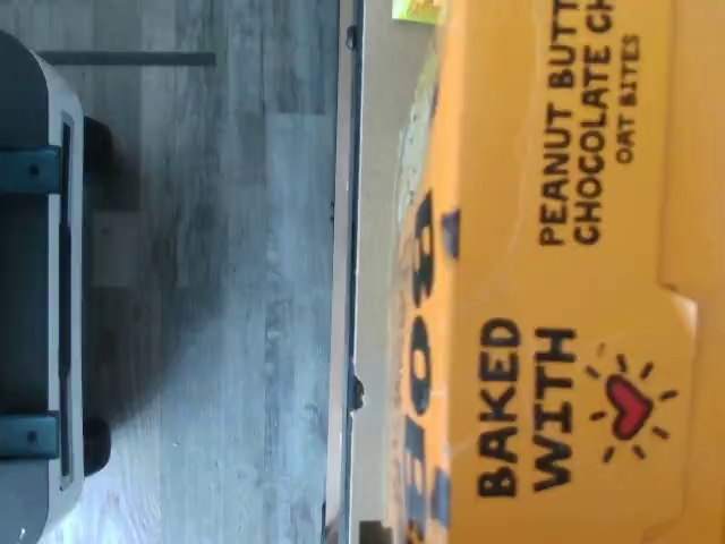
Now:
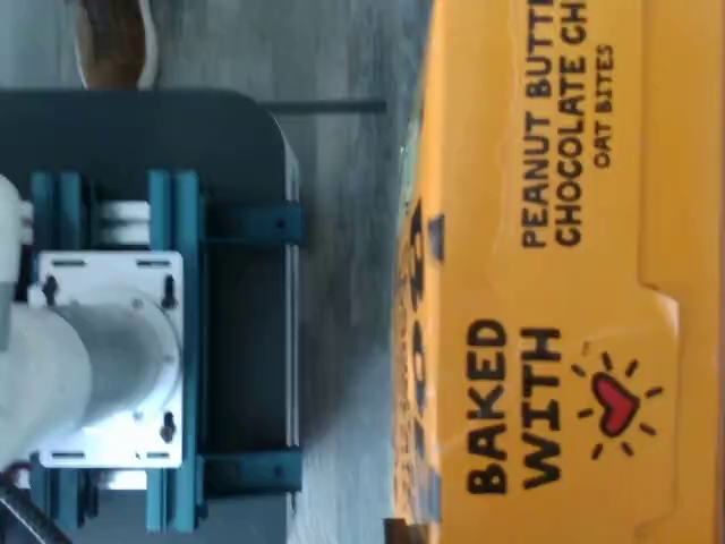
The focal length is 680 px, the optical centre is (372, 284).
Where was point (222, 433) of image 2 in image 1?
out of view
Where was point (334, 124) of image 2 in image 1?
[161, 76]
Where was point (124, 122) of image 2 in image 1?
out of view
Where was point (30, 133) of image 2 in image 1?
out of view
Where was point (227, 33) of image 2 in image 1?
out of view
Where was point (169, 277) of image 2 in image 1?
out of view
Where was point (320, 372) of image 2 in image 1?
[144, 338]
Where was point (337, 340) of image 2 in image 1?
[162, 305]
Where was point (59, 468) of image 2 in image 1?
out of view
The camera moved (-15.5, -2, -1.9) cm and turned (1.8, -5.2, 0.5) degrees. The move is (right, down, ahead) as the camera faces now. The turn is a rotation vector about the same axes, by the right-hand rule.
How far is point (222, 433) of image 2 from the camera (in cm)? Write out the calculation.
In image 1: out of view, so can't triangulate
Estimated depth ≈ 67.7 cm
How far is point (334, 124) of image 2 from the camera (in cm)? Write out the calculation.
In image 1: (161, 76)
Lens distortion: small
Without the rotation = (161, 76) rotated by (-1.8, 5.2, -0.5) degrees = (227, 105)
Parallax in x = 227 - 334 = -107 px
Pixels from centre = 227 - 372 = -145 px
Depth = (focal length × move right - pixels from centre × move ahead) / parallax = (680 × (-15.5) - (-145) × (-1.9)) / (-107) = (-10540 - 275.5) / (-107) = -10815.5 / (-107) = 101.1 cm
